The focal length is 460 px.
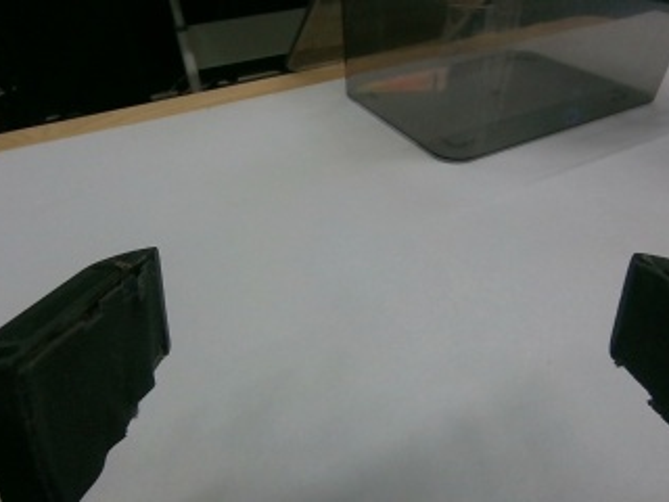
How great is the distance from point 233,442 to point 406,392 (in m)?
0.069

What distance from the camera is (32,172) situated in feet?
1.091

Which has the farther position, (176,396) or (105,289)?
(176,396)

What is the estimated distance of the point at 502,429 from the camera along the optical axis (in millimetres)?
165

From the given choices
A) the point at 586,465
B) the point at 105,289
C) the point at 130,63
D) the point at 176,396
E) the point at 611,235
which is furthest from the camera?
the point at 130,63

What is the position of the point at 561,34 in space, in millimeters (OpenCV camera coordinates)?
(144, -138, 282)

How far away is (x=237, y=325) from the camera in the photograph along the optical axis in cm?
21.1

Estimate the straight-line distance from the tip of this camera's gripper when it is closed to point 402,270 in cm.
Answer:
12.1

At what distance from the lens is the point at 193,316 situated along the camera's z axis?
0.216m

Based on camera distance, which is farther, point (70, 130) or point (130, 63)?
point (130, 63)

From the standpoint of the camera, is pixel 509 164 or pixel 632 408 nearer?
pixel 632 408

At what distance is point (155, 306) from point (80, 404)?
21 millimetres

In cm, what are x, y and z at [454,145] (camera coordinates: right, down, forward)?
(8.1, -7.1, 30.4)

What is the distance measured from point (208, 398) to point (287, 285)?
0.223 feet

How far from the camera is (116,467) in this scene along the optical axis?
0.536 ft

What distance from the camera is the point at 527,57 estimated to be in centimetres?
28.1

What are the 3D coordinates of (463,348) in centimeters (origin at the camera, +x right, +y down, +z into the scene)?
(5.6, 4.2, 19.4)

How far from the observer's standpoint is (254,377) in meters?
0.189

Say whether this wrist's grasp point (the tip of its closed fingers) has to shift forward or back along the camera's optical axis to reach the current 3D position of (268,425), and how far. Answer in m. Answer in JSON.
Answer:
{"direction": "forward", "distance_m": 0.059}

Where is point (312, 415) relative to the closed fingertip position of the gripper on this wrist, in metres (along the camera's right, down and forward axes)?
(-0.021, 0.055, 0.061)

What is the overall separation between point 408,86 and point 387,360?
0.210 m

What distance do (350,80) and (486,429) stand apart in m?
0.316

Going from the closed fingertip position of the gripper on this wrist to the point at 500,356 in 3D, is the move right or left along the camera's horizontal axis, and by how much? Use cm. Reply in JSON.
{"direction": "right", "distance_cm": 5.7}

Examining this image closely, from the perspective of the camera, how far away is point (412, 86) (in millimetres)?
315

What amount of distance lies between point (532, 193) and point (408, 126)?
0.105 metres

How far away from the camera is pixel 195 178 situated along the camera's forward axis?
31.3 cm

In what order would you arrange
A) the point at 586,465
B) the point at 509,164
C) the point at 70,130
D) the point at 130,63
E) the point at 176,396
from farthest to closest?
1. the point at 130,63
2. the point at 70,130
3. the point at 509,164
4. the point at 176,396
5. the point at 586,465
